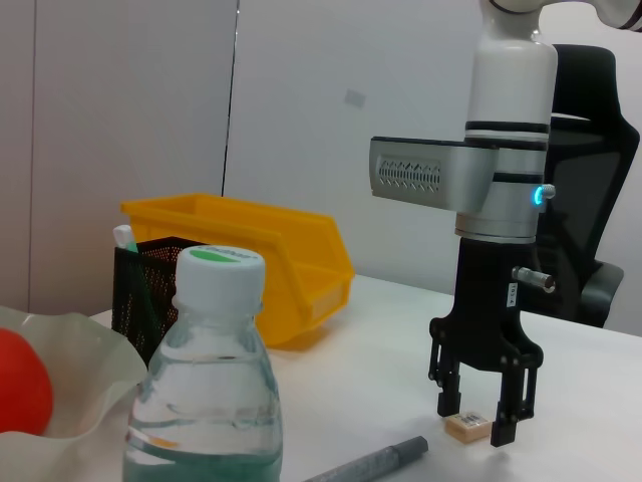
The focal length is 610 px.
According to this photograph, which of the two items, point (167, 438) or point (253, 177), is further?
point (253, 177)

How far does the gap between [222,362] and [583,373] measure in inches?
20.86

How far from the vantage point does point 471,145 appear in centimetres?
39.0

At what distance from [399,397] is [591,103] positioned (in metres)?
1.40

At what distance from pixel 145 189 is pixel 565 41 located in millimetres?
1366

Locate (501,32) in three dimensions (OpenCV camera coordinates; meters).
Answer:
(0.120, -0.135, 0.396)

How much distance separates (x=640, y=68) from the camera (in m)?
1.63

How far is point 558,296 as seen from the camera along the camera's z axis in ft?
5.36

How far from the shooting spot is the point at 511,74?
38.9 centimetres

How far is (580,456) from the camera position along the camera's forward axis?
1.528ft

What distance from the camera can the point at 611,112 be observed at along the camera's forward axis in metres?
1.62

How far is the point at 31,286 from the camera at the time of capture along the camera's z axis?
62.0cm

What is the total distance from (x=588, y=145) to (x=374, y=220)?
3.332ft

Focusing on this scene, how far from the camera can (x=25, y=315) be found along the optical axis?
18.94 inches

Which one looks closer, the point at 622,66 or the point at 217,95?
the point at 217,95

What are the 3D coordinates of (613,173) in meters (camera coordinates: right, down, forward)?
(0.782, -0.183, 1.612)

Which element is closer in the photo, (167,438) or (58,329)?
(167,438)

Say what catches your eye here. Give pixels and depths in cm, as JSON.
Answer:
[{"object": "eraser", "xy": [466, 425], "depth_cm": 46.6}]
